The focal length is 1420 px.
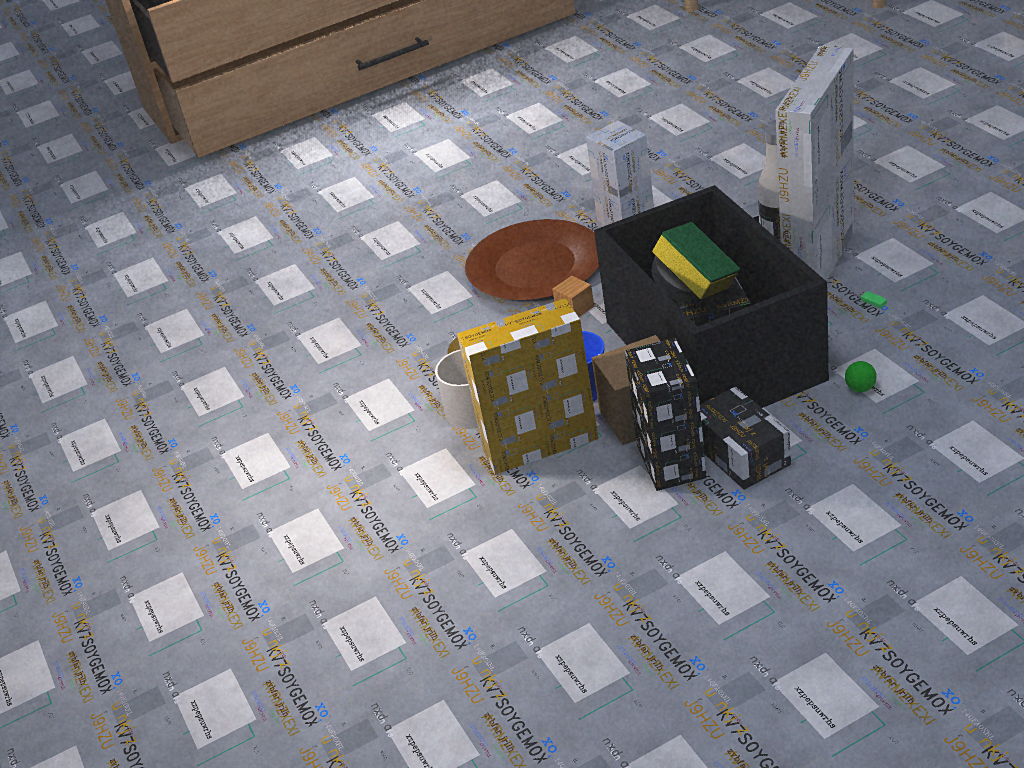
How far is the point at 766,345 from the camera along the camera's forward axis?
6.236ft

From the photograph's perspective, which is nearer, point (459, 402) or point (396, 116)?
point (459, 402)

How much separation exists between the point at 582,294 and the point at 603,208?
0.611ft

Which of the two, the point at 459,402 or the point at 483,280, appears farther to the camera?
the point at 483,280

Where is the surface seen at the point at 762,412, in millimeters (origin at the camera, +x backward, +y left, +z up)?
(-1865, -329, -37)

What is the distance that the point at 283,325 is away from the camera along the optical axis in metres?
2.296

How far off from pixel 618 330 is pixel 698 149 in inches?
21.45

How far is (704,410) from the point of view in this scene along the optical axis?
1.885m

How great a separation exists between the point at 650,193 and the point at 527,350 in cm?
53.7

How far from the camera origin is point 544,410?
1904 millimetres

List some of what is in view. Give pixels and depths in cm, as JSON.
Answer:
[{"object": "box", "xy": [619, 172], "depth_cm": 220.1}]

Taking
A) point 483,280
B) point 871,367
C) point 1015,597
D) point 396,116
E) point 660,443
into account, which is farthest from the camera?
point 396,116

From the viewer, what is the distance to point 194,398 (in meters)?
2.181

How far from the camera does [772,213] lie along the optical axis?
7.029 ft

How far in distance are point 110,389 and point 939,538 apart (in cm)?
127.0

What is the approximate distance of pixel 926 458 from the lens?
183.9 cm

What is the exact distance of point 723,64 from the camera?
2753 mm

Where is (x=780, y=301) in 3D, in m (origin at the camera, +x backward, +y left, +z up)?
(-1.867, -0.353, 0.108)
